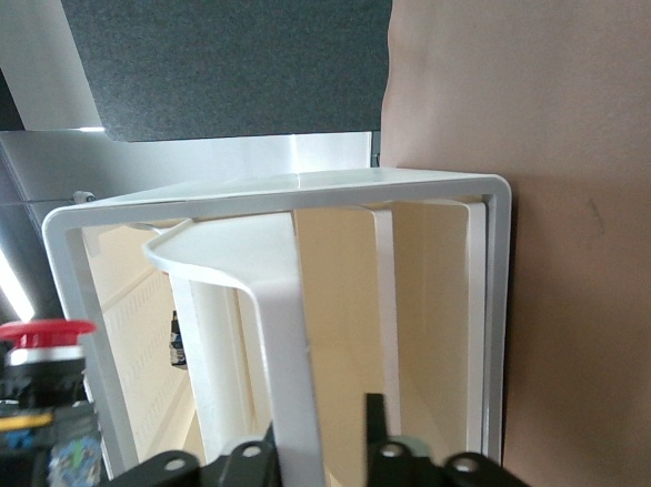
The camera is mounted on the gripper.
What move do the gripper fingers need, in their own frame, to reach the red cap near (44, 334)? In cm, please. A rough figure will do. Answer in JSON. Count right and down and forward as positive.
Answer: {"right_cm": -18, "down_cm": -2, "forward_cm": 9}
